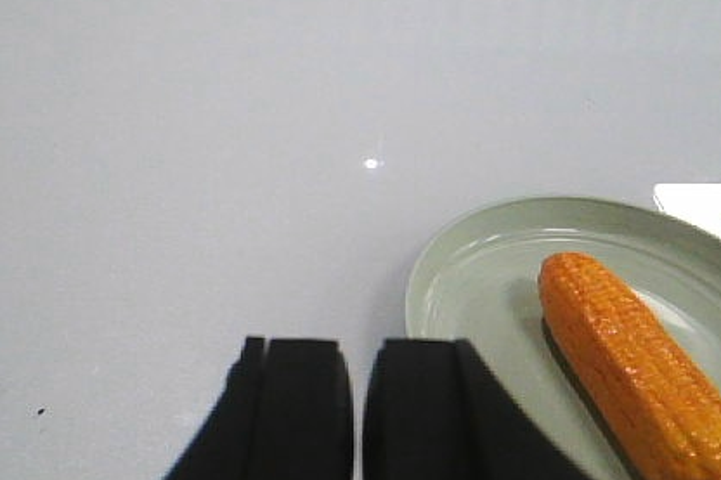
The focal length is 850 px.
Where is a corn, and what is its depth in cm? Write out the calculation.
Pixel: (676, 428)
Edge pixels: (598, 406), (683, 350)
Apparent size = √((683 − 598)² + (406 − 350)²) = 102 px
Real size ≈ 4.3 cm
Distance = focal length × real size / apparent size = 850 × 4.3 / 102 = 35.8 cm
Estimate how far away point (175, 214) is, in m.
0.487
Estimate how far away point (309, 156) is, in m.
0.540
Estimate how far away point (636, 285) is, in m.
0.449
